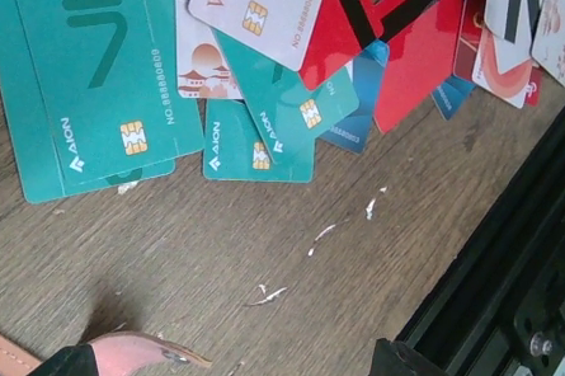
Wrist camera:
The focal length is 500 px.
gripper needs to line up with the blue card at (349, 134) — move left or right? right
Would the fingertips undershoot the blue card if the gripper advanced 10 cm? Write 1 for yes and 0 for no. 1
